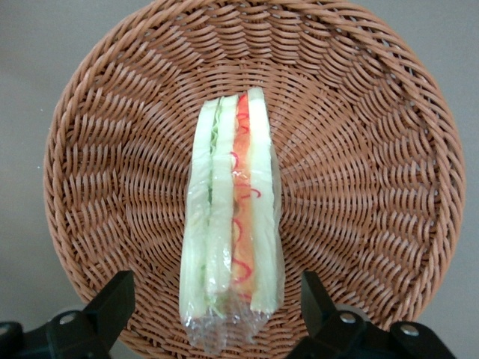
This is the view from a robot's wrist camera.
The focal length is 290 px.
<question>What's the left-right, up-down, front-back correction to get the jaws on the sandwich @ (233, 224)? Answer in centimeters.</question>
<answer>0.8 cm to the right, 3.3 cm up and 0.9 cm back to get there.</answer>
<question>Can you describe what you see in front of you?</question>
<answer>I see a round woven basket on a plain grey surface, with what looks like a sandwich in clear plastic wrap lying inside it. The two black fingers of my gripper show at the bottom of the view.</answer>
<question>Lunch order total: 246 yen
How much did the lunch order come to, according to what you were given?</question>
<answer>246 yen</answer>
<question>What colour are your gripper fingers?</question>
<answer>Black</answer>
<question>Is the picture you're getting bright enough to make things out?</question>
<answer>Yes, it's evenly lit.</answer>
